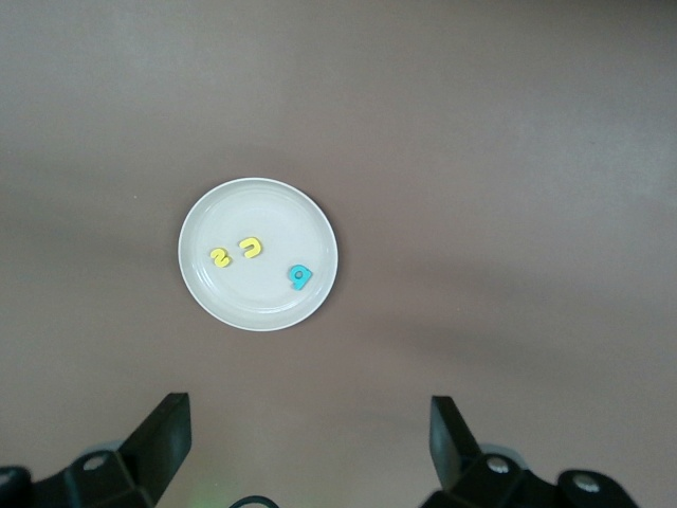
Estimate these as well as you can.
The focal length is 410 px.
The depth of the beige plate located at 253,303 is 549 mm.
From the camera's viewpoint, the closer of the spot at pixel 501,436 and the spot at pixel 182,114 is the spot at pixel 182,114.
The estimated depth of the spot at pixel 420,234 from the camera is 530 mm.
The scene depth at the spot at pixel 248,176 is 512 mm.
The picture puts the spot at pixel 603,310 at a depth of 556 mm.
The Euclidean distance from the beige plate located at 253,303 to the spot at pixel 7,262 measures 332 mm.
